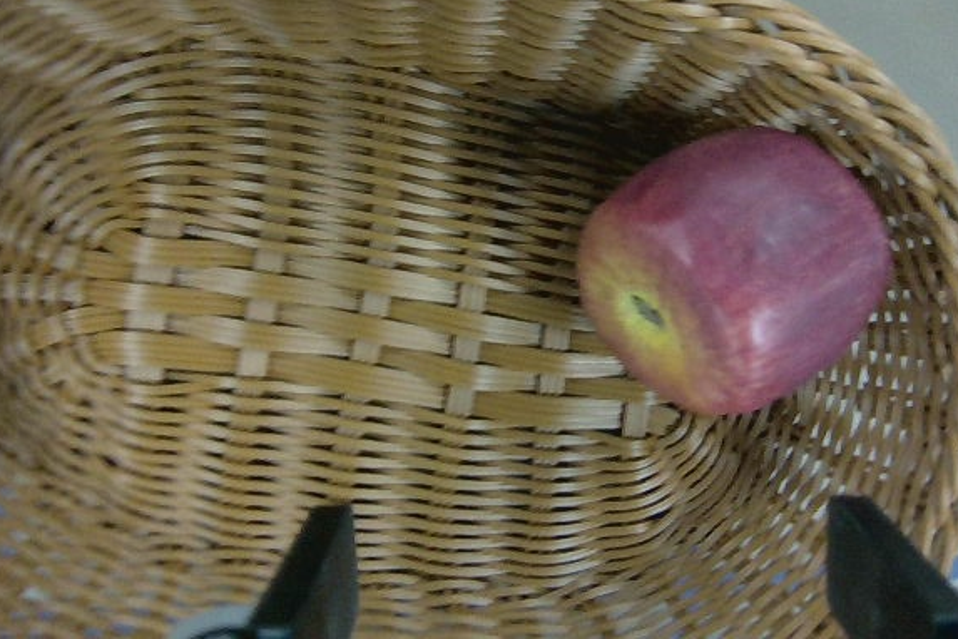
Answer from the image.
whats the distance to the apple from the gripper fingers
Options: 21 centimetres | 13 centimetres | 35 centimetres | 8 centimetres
8 centimetres
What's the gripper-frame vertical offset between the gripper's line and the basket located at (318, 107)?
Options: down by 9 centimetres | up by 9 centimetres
up by 9 centimetres
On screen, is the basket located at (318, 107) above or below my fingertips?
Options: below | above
above
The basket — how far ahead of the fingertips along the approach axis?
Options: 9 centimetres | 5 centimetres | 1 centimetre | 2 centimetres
9 centimetres
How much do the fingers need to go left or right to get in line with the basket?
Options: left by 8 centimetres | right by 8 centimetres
left by 8 centimetres
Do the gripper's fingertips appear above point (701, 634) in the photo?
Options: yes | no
yes
